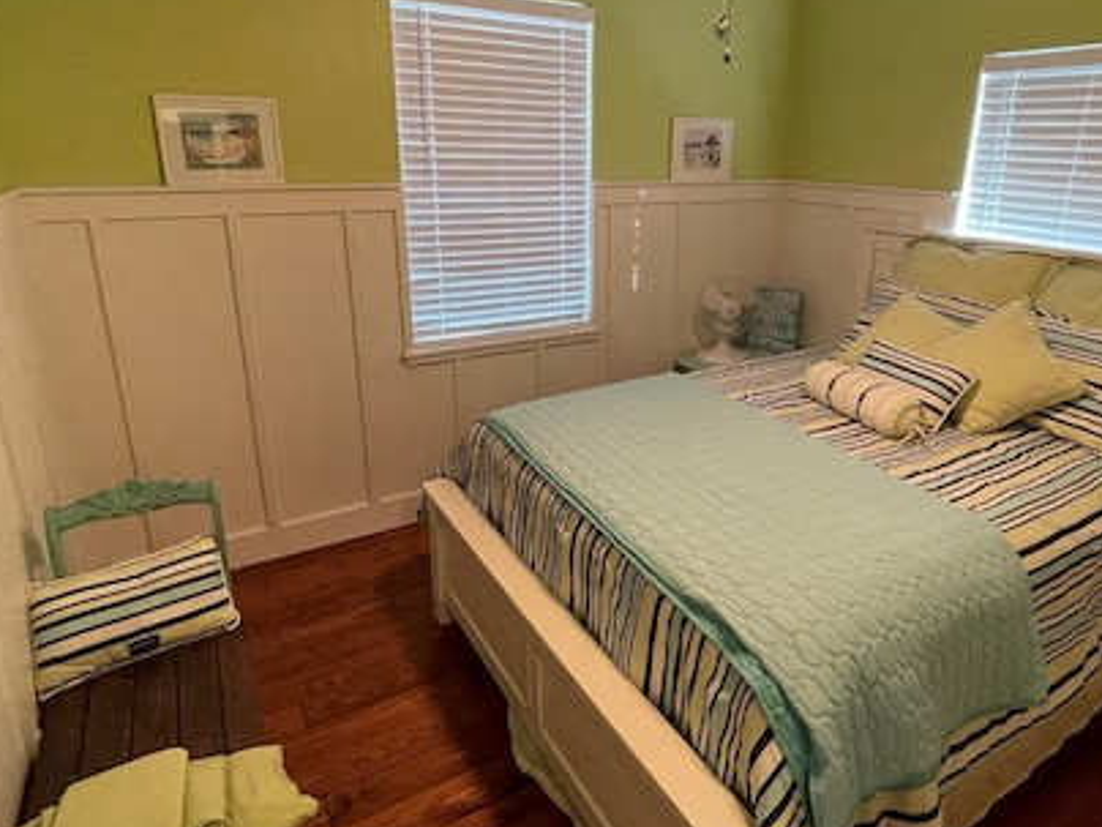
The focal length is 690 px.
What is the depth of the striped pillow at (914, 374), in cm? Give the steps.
Endpoints: (871, 342), (952, 416)
Real span ≈ 32.9 cm
Span in pixels = sqrt((952 - 871)^2 + (416 - 342)^2) = 110 px
Depth = focal length * real span / span in pixels = 690 * 32.9 / 110 = 206.4 cm
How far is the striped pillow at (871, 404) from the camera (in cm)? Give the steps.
Endpoints: (806, 369), (927, 429)
Real span ≈ 40.8 cm
Span in pixels = sqrt((927 - 806)^2 + (429 - 369)^2) = 135 px
Depth = focal length * real span / span in pixels = 690 * 40.8 / 135 = 208.5 cm
